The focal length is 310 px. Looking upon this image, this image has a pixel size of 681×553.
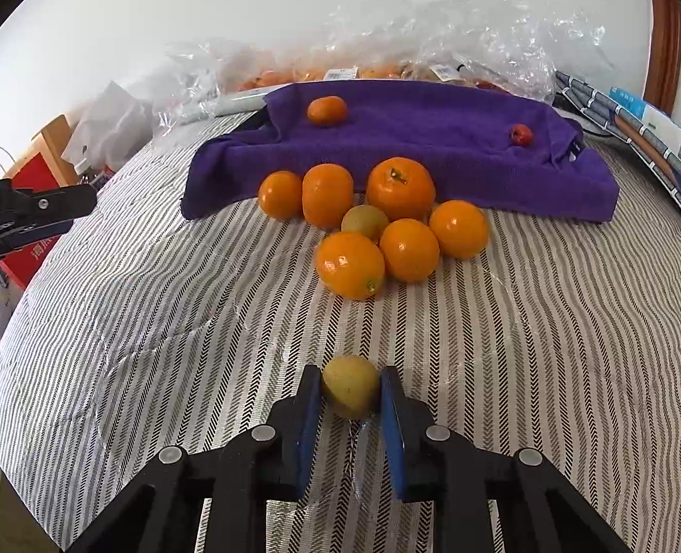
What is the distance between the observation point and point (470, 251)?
0.152m

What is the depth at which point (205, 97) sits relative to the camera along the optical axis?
0.364 m

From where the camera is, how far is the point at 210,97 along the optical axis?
14.59 inches

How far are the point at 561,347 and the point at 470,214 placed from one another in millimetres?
84

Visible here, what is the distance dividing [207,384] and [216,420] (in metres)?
0.020

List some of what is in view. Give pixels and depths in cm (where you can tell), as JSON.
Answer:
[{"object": "blue box", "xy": [628, 103]}, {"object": "small yellow-green fruit", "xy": [350, 385], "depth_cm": 10.7}, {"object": "purple towel", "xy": [424, 137], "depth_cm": 25.7}, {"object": "small red fruit", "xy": [521, 133], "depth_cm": 23.8}, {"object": "striped mattress", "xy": [569, 356], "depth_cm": 11.6}]

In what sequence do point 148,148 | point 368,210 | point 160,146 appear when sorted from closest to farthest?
point 368,210
point 160,146
point 148,148

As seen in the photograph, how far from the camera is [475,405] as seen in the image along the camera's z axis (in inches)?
4.37

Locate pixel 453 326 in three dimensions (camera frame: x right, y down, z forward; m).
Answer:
(0.053, 0.023, 0.137)

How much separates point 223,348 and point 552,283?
18.5cm

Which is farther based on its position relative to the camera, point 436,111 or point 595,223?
point 436,111

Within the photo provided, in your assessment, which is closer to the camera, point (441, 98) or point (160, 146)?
point (441, 98)

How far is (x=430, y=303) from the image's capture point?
0.487 ft

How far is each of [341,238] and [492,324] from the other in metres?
0.085

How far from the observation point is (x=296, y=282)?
6.63 inches

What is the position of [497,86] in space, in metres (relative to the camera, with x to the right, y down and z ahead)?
(0.205, -0.259, 0.314)

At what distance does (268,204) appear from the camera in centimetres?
19.1

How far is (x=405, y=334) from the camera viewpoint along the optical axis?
0.453 ft
